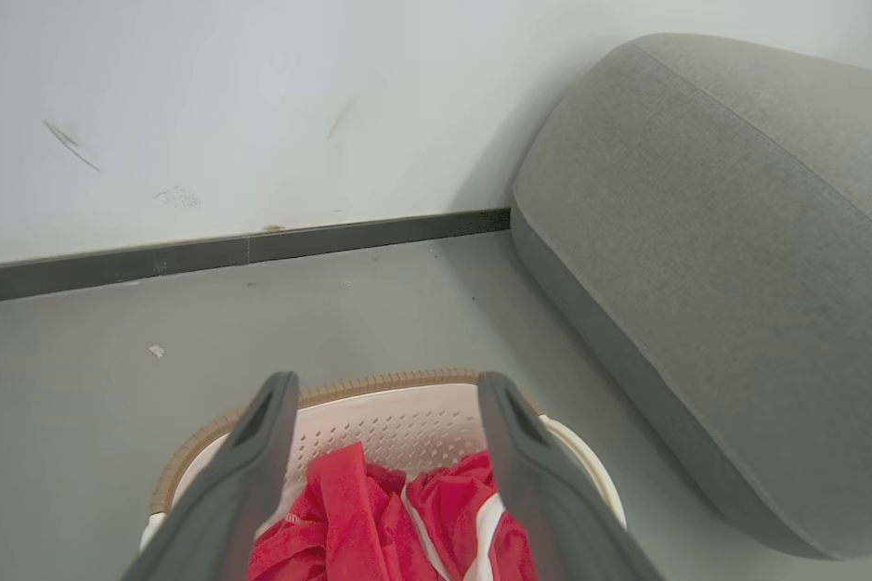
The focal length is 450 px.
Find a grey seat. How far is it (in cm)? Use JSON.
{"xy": [754, 184], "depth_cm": 39.3}
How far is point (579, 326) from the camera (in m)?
0.615
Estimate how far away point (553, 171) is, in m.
0.570
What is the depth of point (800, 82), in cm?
43.3
